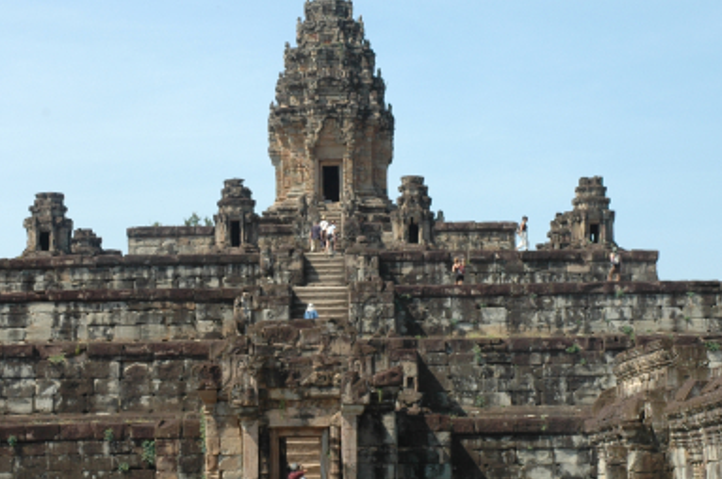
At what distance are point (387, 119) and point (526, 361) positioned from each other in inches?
805

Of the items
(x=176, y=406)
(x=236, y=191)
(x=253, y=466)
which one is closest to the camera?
(x=253, y=466)

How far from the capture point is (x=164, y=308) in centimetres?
3573

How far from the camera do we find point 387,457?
85.5 ft

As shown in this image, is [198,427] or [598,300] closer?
[198,427]

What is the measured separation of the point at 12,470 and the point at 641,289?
16.7 metres

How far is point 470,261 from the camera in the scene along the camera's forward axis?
40064 millimetres

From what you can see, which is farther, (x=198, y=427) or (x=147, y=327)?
(x=147, y=327)

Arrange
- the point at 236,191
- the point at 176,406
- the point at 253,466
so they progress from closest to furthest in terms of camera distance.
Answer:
the point at 253,466, the point at 176,406, the point at 236,191

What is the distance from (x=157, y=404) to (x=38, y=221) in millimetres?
17564

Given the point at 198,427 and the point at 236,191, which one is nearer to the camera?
the point at 198,427

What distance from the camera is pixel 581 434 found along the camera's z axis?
29160 millimetres

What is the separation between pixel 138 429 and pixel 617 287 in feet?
45.1

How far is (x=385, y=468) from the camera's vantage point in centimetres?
2599

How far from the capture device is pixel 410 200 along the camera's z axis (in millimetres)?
46055

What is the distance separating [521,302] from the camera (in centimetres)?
3582

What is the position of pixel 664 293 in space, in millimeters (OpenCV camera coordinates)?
(7970, 1411, 36378)

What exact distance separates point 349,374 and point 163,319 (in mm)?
11465

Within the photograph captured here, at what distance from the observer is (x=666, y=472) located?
20969 millimetres

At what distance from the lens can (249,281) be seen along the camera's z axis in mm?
41479

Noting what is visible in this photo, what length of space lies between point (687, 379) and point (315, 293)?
689 inches

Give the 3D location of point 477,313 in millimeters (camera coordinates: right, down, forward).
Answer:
(3001, 1912, 35571)

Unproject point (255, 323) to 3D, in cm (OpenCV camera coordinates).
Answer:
(-246, 196, 3233)
